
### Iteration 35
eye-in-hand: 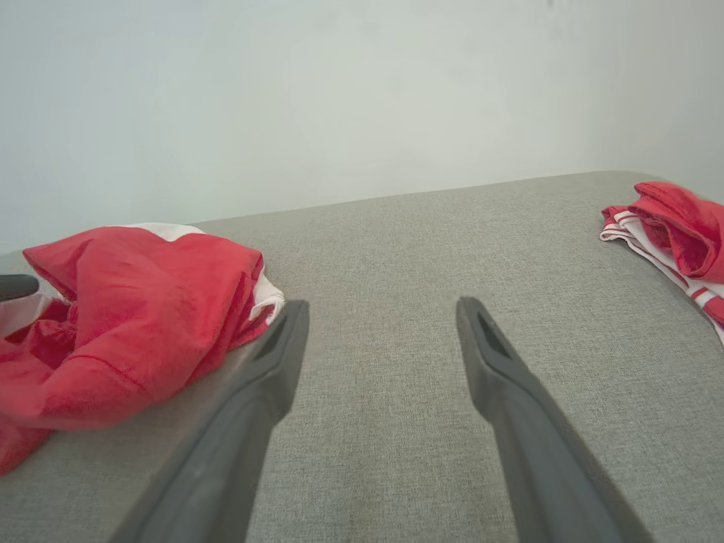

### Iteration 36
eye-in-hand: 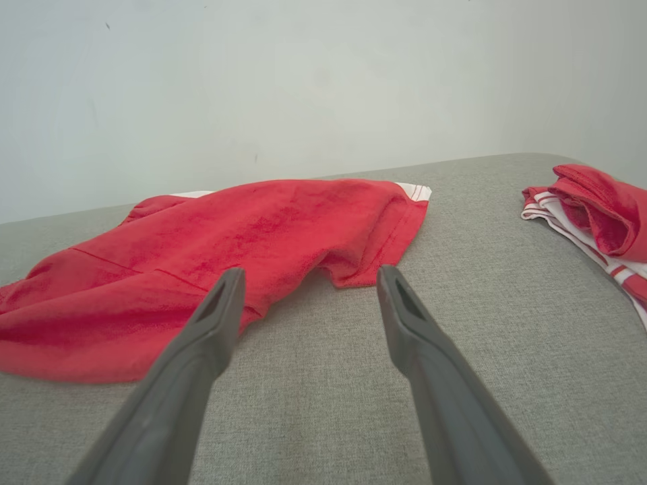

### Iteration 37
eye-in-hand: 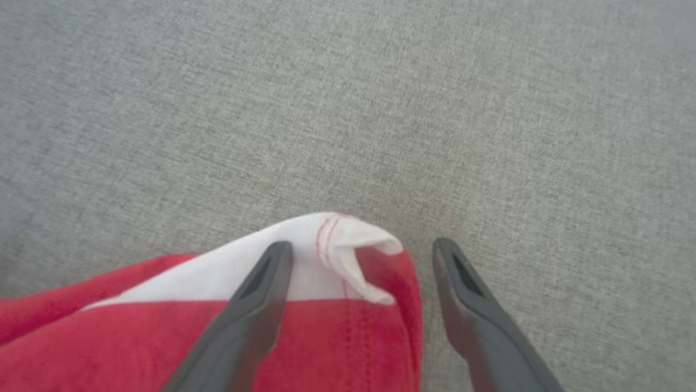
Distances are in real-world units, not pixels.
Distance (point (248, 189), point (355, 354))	65 mm.
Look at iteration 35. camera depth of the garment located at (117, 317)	194 mm.
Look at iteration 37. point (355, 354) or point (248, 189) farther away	Point (248, 189).
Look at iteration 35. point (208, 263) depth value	265 mm.
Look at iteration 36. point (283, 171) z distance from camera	660 mm.
